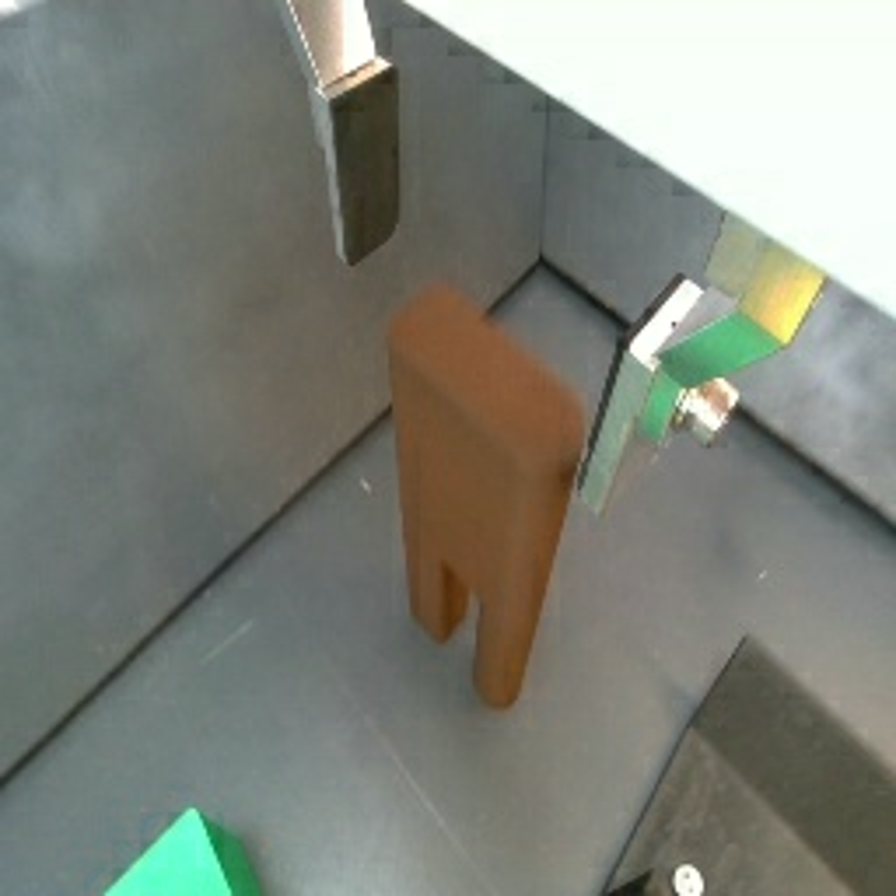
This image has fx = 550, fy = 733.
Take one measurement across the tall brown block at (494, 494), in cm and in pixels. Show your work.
Real size ≈ 14.5 cm
Edges: (480, 316), (511, 700)
Apparent size = sqrt((511 - 480)^2 + (700 - 316)^2) = 385 px
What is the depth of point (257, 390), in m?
0.295
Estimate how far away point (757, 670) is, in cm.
23.4
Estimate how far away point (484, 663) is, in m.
0.236
